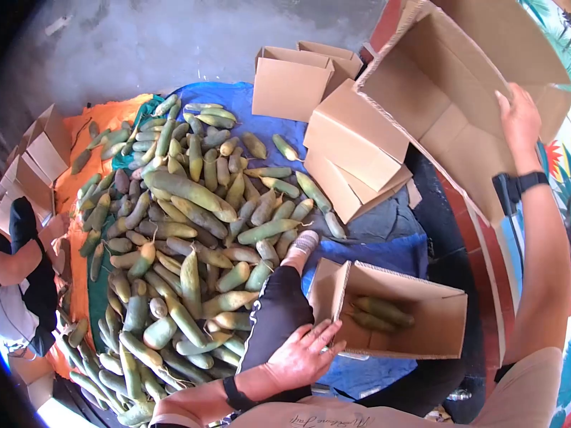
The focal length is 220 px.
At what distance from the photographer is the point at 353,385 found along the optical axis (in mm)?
647

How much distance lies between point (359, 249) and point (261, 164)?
578mm

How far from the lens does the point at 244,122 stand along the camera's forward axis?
107.5 cm

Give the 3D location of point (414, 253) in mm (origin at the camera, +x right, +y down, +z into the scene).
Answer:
(621, 197, 928)

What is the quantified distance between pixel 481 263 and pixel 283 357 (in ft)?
2.335

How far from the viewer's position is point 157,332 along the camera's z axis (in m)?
0.492

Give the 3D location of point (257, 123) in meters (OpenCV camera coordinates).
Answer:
(-0.155, -0.476, 1.083)

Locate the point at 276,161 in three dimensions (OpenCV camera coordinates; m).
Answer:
(-0.042, -0.239, 0.992)

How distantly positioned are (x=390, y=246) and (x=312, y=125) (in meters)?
0.636

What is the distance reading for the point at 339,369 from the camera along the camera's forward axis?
2.213ft

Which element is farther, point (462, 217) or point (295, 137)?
point (295, 137)

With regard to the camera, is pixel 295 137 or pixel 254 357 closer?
pixel 254 357

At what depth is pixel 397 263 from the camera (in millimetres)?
908

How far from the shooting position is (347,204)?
0.837 m

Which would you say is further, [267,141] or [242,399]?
[267,141]

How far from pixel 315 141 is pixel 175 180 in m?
0.523

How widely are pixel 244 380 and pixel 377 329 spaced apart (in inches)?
20.30

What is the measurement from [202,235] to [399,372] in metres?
0.981

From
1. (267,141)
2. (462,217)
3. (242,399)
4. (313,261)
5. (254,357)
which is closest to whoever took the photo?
(242,399)

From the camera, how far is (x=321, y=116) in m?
0.663

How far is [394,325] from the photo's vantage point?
58.7cm

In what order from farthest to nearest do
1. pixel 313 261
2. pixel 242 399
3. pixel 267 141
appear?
pixel 267 141 → pixel 313 261 → pixel 242 399

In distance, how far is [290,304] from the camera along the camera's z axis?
368 millimetres
